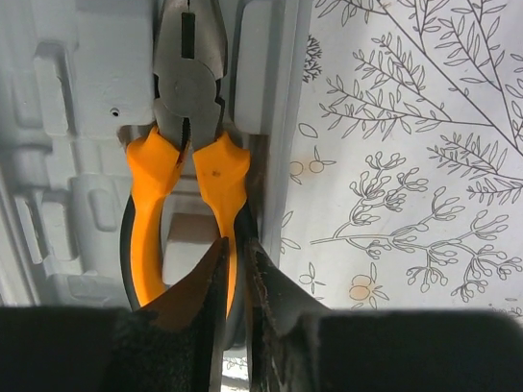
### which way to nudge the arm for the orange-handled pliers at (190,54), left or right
left

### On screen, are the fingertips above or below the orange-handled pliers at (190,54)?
below

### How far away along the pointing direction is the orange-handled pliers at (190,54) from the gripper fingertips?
about 3 cm

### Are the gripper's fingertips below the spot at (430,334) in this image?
no

